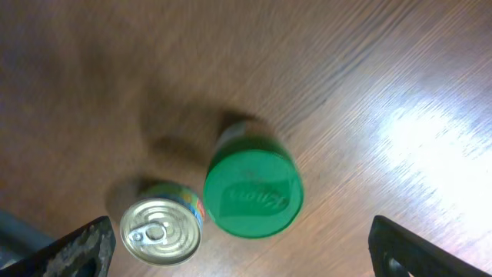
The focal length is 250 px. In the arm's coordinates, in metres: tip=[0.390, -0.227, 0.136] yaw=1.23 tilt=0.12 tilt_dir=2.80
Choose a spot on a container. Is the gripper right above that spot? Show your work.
Container: pixel (254, 195)
Spot straight below the gripper: (244, 163)
Gap right in the image: about 0.006 m
Gap up in the image: about -0.023 m
Image right, in the arm's axes = (cos(yaw), sin(yaw)) = (cos(1.23), sin(1.23)) = (0.334, 0.942)
Image up, in the arm's axes = (-sin(yaw), cos(yaw)) = (-0.942, 0.334)
Move = gap right * image right + gap up * image up = 0.006 * (0.334, 0.942) + (-0.023) * (-0.942, 0.334) = (0.024, -0.002) m
Goal = tip + move = (0.390, -0.227) + (0.024, -0.002) = (0.414, -0.229) m
Length of the move = sqrt(0.024^2 + (-0.002)^2) = 0.024 m
Lined up (within 0.02 m)? 0.024 >= 0.02, so no
